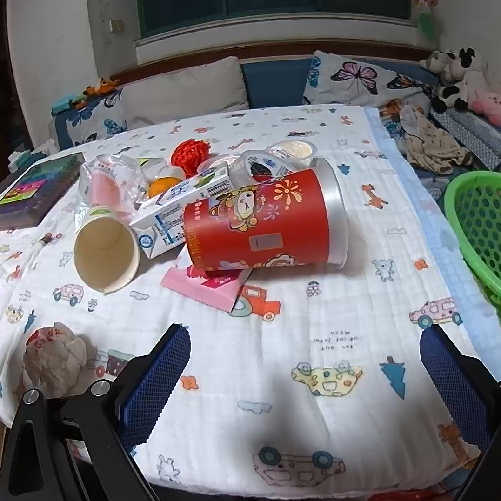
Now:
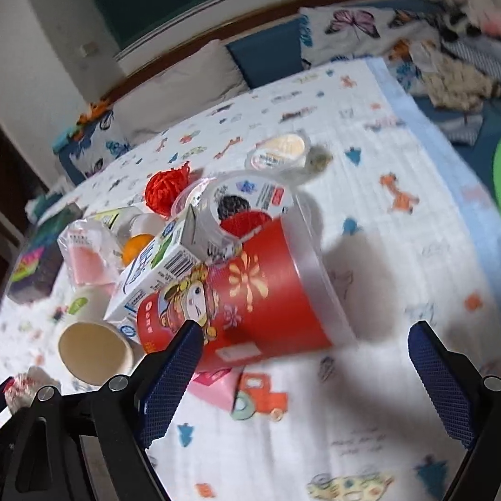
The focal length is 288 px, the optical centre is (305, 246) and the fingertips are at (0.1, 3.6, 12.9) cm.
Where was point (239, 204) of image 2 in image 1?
[265, 171]
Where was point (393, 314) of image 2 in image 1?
[364, 262]
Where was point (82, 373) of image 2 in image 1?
[87, 273]
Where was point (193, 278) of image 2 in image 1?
[244, 189]
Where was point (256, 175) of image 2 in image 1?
[276, 158]
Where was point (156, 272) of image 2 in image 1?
[198, 192]
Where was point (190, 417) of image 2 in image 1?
[188, 318]
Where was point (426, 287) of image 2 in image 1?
[388, 251]
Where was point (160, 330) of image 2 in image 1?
[207, 218]
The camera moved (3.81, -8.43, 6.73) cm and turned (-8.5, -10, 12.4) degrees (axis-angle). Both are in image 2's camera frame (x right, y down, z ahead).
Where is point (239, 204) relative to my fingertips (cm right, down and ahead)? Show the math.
Match in image 1: (265, 171)
Lens distortion: small
With the camera's turn undone = (265, 171) rotated by (8.5, 10, -12.4) degrees = (294, 130)
Disparity in y = 130 - 204 = -74 px
Pixels from centre = 130 - 246 = -116 px
Depth = (focal length × move down - pixels from centre × move ahead) / disparity = (288 × (-8.43) - (-116) × 6.73) / (-74) = (-2427.84 - (-780.68)) / (-74) = -1647.16 / (-74) = 22.3 cm
Right of the camera = (x - centre x) × depth / focal length = (239 - 305) × 22.3 / 288 = -5.1 cm
Down from the camera = (y - centre y) × depth / focal length = (204 - 246) × 22.3 / 288 = -3.3 cm
Offset = (right, down, depth) - fingertips = (-5.1, -3.3, 22.3) - (0.1, 3.6, 12.9) = (-5.2, -6.9, 9.4) cm
If I closed now, would that point be between the fingertips? no
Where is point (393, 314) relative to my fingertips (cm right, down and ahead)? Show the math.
Match in image 1: (364, 262)
Lens distortion: small
With the camera's turn undone = (364, 262) rotated by (8.5, 10, -12.4) degrees = (417, 200)
Disparity in y = 200 - 314 = -114 px
Pixels from centre = 200 - 246 = -46 px
Depth = (focal length × move down - pixels from centre × move ahead) / disparity = (288 × (-8.43) - (-46) × 6.73) / (-114) = (-2427.84 - (-309.58)) / (-114) = -2118.26 / (-114) = 18.6 cm
Right of the camera ≈ 6.0 cm
Down from the camera ≈ 4.7 cm
Offset = (right, down, depth) - fingertips = (6.0, 4.7, 18.6) - (0.1, 3.6, 12.9) = (5.9, 1.1, 5.7) cm
If I closed now, would that point be between the fingertips? no
